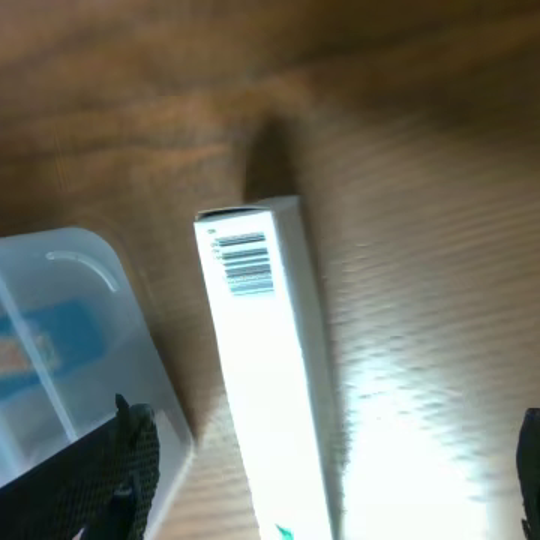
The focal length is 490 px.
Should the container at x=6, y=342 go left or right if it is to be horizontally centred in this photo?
right
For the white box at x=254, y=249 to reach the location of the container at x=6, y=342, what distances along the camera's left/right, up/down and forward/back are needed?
left by 7.6 cm, then down by 2.8 cm, then forward by 1.0 cm
